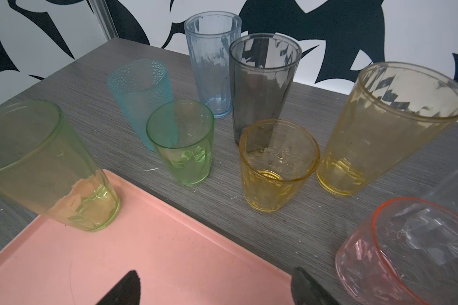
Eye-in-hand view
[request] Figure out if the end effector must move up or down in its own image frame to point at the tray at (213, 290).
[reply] Down
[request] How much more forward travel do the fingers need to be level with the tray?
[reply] Approx. 6.7 cm
